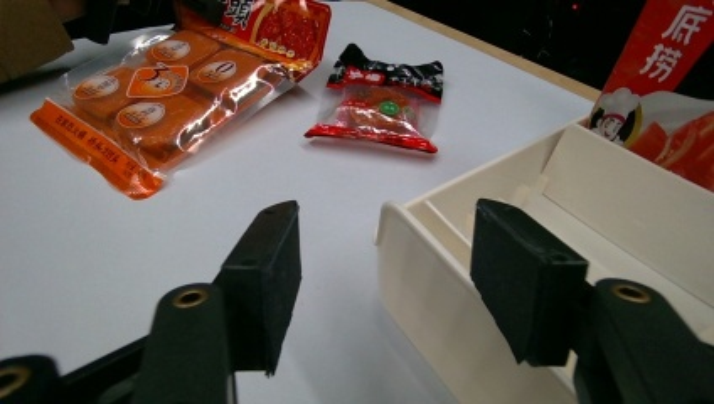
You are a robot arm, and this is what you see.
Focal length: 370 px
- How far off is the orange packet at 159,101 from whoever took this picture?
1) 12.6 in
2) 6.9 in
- 1
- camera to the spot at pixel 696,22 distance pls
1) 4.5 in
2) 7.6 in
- 2
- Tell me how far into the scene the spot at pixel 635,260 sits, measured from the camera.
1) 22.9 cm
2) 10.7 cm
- 1
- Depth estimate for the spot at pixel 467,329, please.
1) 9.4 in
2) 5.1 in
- 2
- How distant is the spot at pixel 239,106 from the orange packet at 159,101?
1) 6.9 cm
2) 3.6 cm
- 1
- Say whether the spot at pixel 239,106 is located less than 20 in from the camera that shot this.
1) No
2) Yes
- 2
